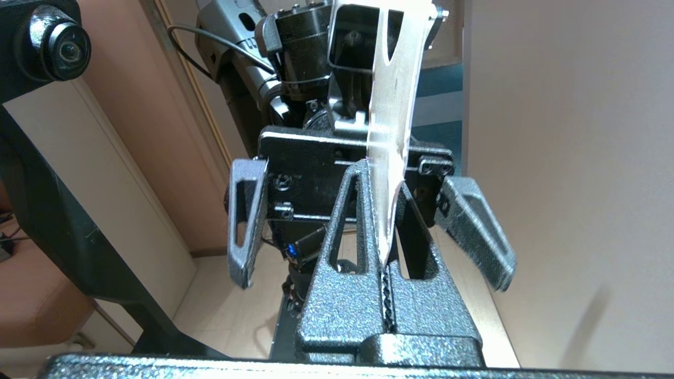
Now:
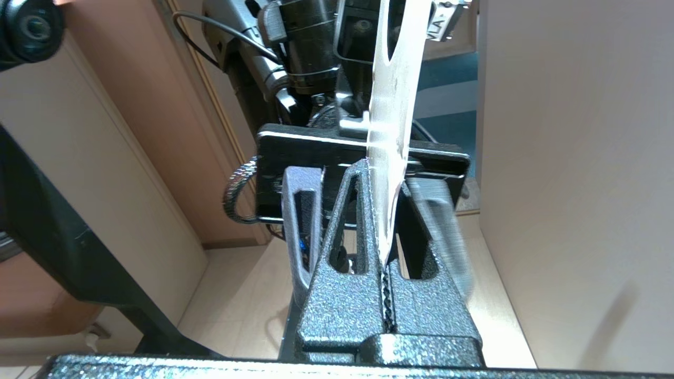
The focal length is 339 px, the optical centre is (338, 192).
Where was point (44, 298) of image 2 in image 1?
[28, 306]
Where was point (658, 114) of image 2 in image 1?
[624, 126]
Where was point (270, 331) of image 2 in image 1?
[259, 340]
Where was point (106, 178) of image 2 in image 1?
[93, 185]
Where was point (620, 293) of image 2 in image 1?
[596, 294]
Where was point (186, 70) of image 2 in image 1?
[177, 78]
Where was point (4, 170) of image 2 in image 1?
[26, 173]
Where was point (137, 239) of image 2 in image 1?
[124, 247]
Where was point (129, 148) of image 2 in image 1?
[117, 155]
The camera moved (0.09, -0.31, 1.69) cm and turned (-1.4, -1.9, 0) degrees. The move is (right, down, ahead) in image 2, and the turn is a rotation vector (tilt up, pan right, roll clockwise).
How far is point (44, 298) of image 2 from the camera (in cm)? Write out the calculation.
Same point in image 1: (28, 306)
Lens distortion: small
With the camera's turn undone = (28, 306) rotated by (1.4, 1.9, 0) degrees = (50, 294)
Disparity in x = 50 − 44 = 6 px, too small to triangulate
Estimated depth ≈ 95.9 cm
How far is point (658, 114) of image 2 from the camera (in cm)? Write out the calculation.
Same point in image 1: (624, 126)
Lens distortion: small
With the camera's turn undone = (624, 126) rotated by (1.4, 1.9, 0) degrees = (645, 115)
Disparity in x = 645 − 658 = -13 px
Pixels from centre = 645 − 338 = 307 px
Depth = (focal length × move right − pixels from centre × move ahead) / disparity = (339 × 0.09 − 307 × 1.69) / (-13) = (30.51 − 518.83) / (-13) = -488.32 / (-13) = 37.6 cm
